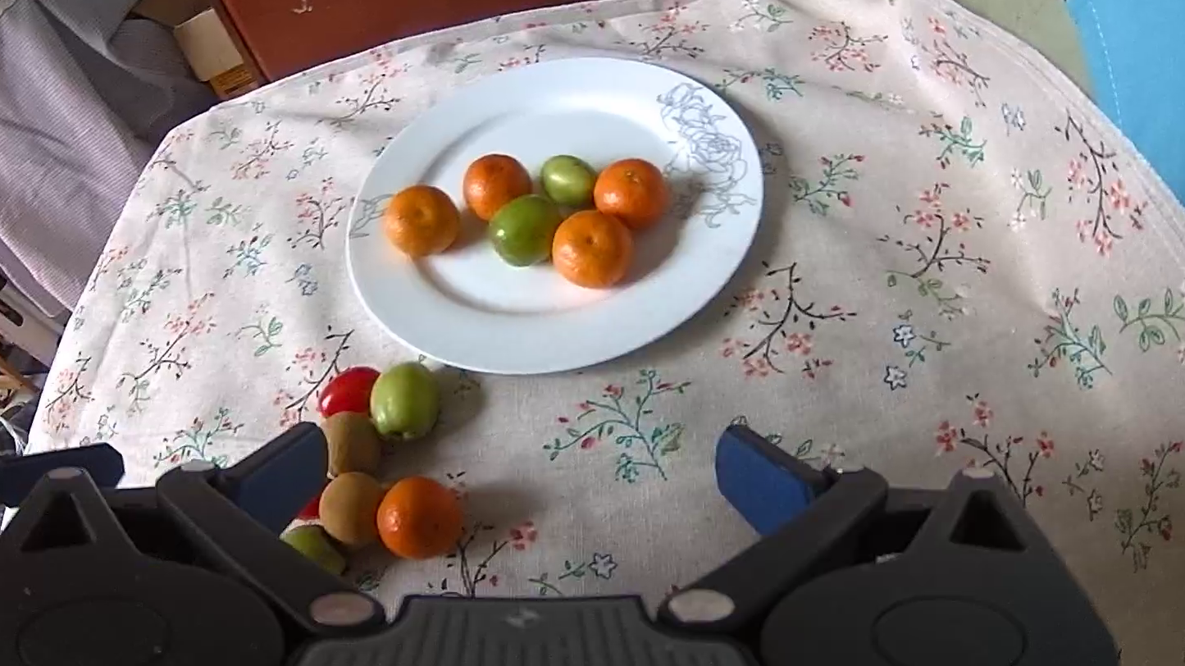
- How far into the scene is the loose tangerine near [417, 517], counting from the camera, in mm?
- Approximately 196 mm
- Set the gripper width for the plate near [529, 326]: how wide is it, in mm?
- Approximately 201 mm
